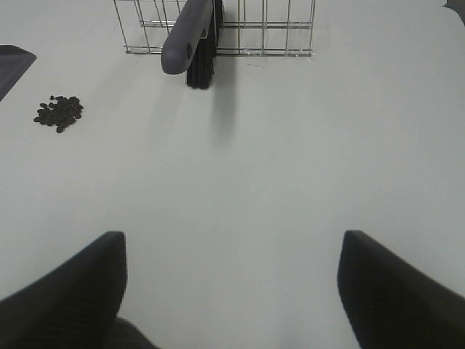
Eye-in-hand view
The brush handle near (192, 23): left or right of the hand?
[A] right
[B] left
B
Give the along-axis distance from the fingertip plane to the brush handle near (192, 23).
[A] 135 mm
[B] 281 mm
B
